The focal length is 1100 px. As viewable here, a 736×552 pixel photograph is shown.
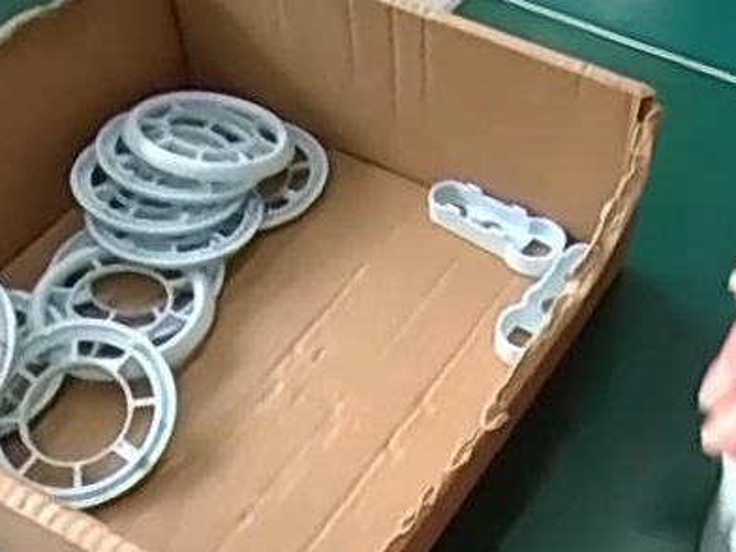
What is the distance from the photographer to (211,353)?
1.132 feet

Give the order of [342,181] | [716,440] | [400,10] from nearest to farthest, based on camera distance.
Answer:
[716,440], [400,10], [342,181]

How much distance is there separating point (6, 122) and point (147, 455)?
12.8cm

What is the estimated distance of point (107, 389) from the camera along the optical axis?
0.33 m

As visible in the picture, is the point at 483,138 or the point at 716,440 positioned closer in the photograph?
the point at 716,440

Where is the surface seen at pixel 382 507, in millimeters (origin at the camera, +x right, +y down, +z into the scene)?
(4, 65, 307)

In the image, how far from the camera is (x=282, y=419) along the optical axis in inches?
13.02

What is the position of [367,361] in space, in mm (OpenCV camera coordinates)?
(0, 27, 344)

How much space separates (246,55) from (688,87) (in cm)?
17.6

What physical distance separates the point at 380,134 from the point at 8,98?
0.12 metres

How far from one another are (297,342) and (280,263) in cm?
3.5

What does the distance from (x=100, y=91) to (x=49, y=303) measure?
0.09 metres

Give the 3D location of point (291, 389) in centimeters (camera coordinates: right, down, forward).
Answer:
(-2.3, 3.5, 33.8)

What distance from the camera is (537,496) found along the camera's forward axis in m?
0.33

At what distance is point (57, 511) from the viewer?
23.1 centimetres

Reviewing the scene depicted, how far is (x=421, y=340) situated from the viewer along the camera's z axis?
34.9cm

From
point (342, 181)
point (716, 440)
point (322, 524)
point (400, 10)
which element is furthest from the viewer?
point (342, 181)

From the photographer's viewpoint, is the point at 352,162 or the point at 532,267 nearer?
the point at 532,267

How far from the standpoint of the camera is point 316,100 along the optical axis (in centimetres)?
39.7

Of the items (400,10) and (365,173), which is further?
(365,173)

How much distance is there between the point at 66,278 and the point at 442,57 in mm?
140

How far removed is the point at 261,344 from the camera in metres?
0.35

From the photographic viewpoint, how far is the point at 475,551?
1.033 ft
